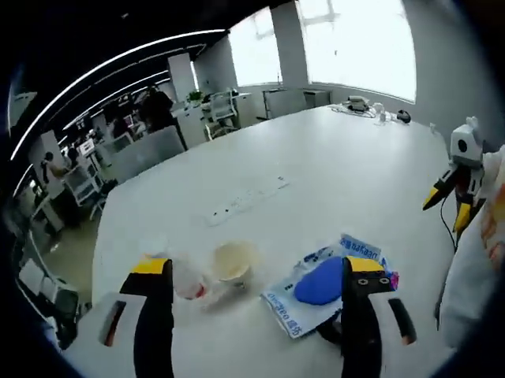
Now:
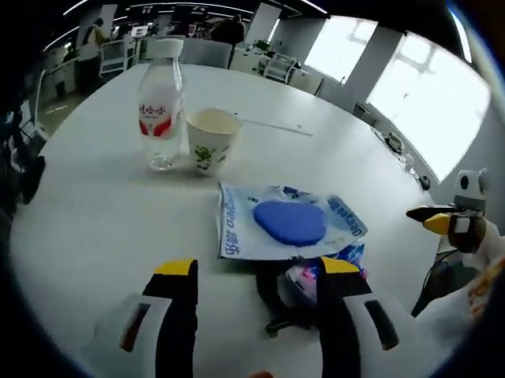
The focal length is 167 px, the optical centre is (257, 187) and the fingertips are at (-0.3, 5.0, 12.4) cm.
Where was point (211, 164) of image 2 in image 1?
[246, 283]
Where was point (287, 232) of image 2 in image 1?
[324, 294]
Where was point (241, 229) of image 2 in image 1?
[294, 314]
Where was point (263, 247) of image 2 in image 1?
[314, 316]
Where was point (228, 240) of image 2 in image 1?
[291, 327]
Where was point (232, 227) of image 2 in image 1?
[288, 318]
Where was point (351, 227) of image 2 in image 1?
[367, 255]
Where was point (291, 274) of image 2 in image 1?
[339, 319]
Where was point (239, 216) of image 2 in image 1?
[288, 306]
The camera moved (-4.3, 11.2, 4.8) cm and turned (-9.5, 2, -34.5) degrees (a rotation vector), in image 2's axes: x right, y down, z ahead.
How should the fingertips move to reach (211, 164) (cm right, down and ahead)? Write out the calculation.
Same point in image 1: (246, 283)
Lens distortion: too large to triangulate
Estimated depth ≈ 21.7 cm
Right of the camera ≈ -6.1 cm
Down from the camera ≈ -3.1 cm
Offset = (right, down, depth) - fingertips = (-6.1, -3.1, 21.7) - (-0.3, 5.0, 12.4) = (-5.8, -8.1, 9.3) cm
Between the fingers? no
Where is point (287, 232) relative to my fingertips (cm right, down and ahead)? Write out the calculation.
Same point in image 1: (324, 294)
Lens distortion: too large to triangulate
Estimated depth ≈ 19.1 cm
Right of the camera ≈ 3.6 cm
Down from the camera ≈ 5.4 cm
Offset = (right, down, depth) - fingertips = (3.6, 5.4, 19.1) - (-0.3, 5.0, 12.4) = (3.9, 0.4, 6.7) cm
Between the fingers? no
